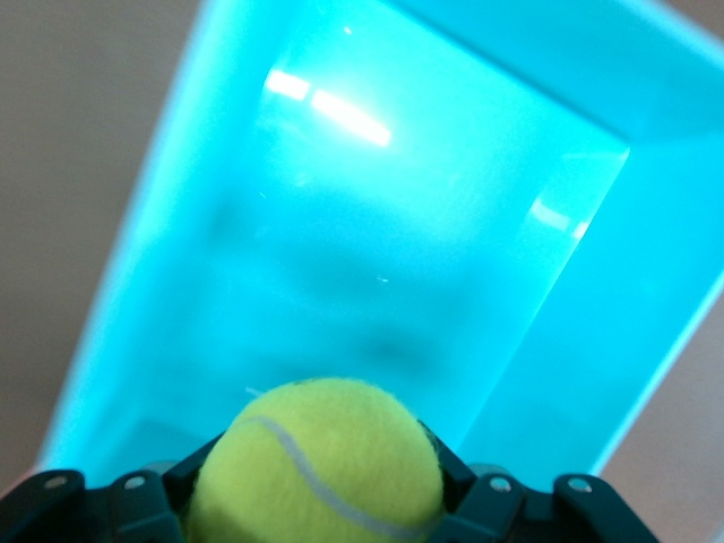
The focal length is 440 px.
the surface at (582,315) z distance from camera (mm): 264
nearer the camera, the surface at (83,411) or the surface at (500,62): surface at (83,411)
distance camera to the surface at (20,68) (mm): 229
